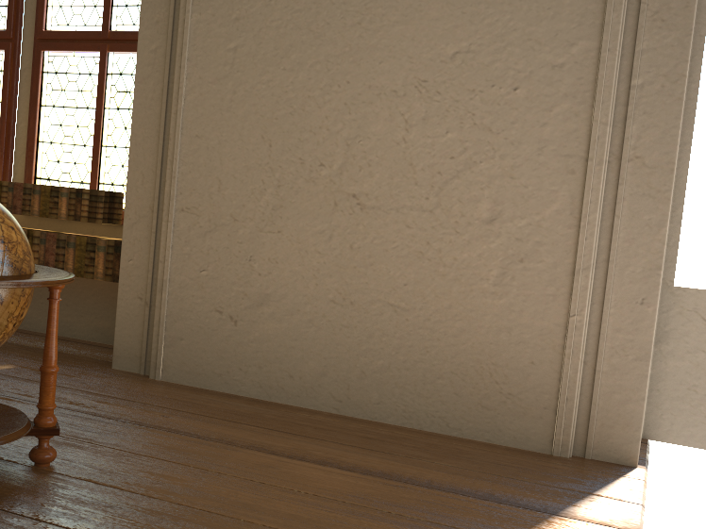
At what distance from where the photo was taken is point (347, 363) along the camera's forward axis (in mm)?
5927

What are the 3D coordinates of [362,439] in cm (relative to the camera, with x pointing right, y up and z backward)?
(6, -112, -532)

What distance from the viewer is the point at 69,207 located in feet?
23.5

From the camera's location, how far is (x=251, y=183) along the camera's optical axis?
20.2 ft

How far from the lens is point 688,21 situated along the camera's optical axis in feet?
17.1

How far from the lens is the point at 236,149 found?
6210 mm

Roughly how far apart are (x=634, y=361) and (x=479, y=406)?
3.36ft

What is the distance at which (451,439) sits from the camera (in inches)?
219

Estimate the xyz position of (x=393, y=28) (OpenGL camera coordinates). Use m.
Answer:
(0.27, 1.62, -5.78)

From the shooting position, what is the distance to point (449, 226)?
566 centimetres

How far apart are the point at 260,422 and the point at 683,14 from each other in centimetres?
369

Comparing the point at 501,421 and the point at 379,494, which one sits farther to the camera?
the point at 501,421

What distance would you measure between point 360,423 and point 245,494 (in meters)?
1.77

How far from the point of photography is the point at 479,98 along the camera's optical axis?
18.3 ft

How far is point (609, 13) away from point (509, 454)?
2.83 m

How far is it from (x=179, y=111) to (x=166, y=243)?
101 centimetres

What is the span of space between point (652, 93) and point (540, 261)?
124 centimetres

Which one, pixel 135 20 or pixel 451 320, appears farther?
pixel 135 20

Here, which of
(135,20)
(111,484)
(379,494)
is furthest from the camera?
(135,20)

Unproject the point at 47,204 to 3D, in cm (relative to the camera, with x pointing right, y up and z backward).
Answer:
(-268, 53, -726)

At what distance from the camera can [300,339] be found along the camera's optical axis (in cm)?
605

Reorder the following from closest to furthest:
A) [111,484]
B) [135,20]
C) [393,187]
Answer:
[111,484] < [393,187] < [135,20]
